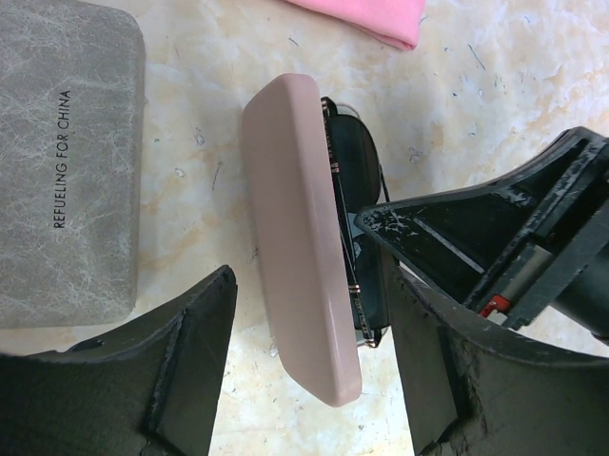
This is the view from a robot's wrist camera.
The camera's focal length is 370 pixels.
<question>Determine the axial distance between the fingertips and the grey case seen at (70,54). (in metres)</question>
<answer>~0.096 metres</answer>
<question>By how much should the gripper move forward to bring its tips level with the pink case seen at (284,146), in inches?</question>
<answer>~2.4 inches</answer>
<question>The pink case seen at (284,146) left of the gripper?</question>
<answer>Yep</answer>
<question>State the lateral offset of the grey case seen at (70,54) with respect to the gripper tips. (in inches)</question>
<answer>Left by 4.6 inches</answer>
